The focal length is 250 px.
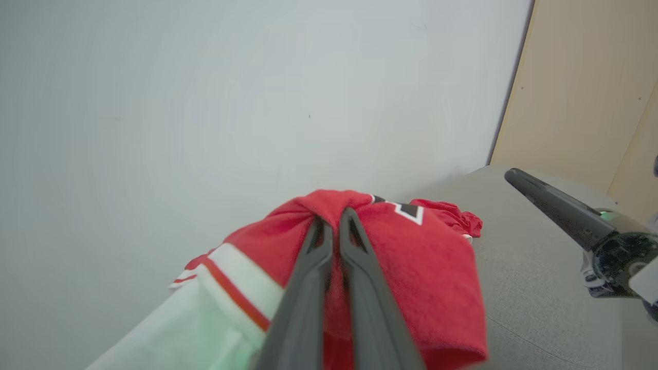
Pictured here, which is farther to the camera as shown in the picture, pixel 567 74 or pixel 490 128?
pixel 490 128

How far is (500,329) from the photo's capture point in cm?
40.8

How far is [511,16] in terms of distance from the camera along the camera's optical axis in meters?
1.158

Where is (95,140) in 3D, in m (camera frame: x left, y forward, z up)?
(0.345, 0.355, 0.083)

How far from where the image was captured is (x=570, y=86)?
3.841 ft

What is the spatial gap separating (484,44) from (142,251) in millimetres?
1420

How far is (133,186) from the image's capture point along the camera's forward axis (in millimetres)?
405

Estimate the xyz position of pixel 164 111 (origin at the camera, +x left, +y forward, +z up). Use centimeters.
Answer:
(27.0, 40.3, 14.1)

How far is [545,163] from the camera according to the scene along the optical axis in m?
1.324

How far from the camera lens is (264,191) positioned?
1.899 ft

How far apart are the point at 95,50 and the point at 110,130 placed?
0.111 meters

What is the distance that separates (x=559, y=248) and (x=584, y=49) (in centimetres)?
121.4

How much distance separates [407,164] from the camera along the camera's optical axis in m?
0.958

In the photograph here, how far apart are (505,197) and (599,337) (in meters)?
0.463

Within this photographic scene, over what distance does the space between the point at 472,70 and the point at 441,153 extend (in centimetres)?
37.6

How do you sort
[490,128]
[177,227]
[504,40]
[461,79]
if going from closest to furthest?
[177,227]
[461,79]
[504,40]
[490,128]

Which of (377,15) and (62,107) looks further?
(377,15)

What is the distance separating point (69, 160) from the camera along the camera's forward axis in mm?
341

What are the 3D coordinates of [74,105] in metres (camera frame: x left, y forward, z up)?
(0.353, 0.327, 0.128)

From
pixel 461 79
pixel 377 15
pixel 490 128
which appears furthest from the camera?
pixel 490 128

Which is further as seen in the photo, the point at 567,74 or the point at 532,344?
the point at 567,74

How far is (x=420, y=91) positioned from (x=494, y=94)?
0.781 metres

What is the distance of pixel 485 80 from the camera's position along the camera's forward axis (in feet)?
3.897
